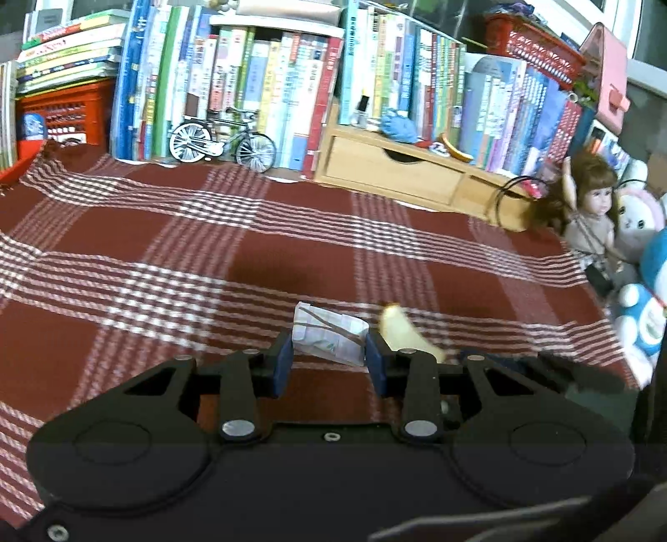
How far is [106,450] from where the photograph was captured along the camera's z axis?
0.040 metres

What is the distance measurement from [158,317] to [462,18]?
0.850 metres

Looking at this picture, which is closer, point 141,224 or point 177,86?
point 141,224

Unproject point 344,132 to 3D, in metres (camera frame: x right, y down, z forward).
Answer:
(0.021, -0.203, 0.454)

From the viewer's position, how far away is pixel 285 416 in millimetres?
179

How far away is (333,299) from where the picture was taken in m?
0.274

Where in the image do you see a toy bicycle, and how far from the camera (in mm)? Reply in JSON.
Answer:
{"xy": [223, 141], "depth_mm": 451}

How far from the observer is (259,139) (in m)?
0.464

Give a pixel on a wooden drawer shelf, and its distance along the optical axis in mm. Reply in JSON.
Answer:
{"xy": [400, 166], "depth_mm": 486}

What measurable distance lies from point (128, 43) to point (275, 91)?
261 mm

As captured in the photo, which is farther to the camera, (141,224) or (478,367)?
(141,224)

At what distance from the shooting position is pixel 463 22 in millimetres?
541

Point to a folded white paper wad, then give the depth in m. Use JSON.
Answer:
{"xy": [329, 336], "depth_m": 0.146}

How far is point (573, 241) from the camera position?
0.461 metres

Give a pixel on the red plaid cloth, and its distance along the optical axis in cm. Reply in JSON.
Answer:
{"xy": [209, 249], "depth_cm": 28.3}

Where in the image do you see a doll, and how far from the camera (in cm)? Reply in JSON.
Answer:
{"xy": [592, 199], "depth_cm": 40.2}

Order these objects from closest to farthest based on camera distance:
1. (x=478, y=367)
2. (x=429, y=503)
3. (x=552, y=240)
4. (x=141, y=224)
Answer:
(x=429, y=503) < (x=478, y=367) < (x=141, y=224) < (x=552, y=240)

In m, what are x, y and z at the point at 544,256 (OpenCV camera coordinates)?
(0.376, -0.012, 0.458)

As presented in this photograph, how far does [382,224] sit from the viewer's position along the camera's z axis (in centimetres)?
40.6

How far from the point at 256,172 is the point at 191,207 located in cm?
13.4

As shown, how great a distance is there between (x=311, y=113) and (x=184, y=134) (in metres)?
0.204

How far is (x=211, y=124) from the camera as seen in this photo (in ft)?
1.435
